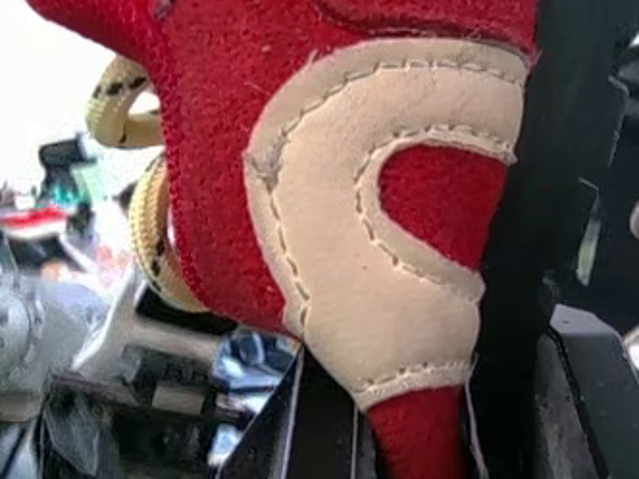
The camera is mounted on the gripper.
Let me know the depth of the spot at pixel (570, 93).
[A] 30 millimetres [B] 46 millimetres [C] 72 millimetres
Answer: [C] 72 millimetres
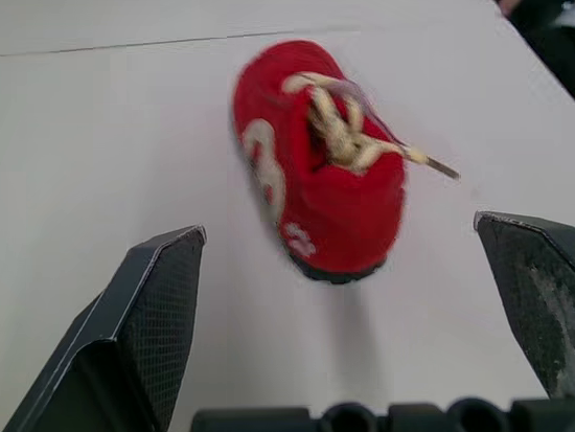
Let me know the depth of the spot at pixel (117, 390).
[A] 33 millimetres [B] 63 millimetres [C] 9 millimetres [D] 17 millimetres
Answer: [B] 63 millimetres
